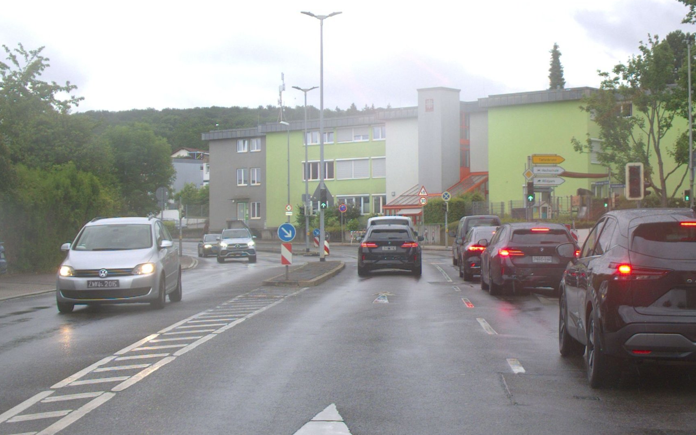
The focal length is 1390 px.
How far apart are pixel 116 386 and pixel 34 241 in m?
29.4

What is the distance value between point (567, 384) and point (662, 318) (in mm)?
1559

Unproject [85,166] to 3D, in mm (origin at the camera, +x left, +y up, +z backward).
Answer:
(8939, 1737, -47232)

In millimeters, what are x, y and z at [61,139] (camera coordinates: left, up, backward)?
(11612, 3134, -56237)

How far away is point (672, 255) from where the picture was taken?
37.4ft

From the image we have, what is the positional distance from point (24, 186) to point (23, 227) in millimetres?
1324

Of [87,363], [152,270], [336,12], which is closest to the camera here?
[87,363]

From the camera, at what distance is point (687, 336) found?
1136cm

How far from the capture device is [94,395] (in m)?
11.1

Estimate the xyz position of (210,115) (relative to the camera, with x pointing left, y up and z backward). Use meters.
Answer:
(3.18, 2.34, -32.18)

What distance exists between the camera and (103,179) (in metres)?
49.8

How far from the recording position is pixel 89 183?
47.0 meters

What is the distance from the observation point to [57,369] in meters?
13.4

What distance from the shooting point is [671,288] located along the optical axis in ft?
37.4

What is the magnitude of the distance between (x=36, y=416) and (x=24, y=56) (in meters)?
66.5

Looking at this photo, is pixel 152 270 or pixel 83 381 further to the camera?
pixel 152 270

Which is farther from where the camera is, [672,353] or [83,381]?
[83,381]

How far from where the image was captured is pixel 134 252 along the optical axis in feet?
76.7

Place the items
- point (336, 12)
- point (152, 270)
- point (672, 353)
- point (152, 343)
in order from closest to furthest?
point (672, 353) → point (152, 343) → point (152, 270) → point (336, 12)

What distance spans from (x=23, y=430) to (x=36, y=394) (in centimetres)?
211

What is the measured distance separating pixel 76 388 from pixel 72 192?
3189 cm

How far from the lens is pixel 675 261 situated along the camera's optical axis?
37.4 ft

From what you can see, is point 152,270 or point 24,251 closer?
point 152,270
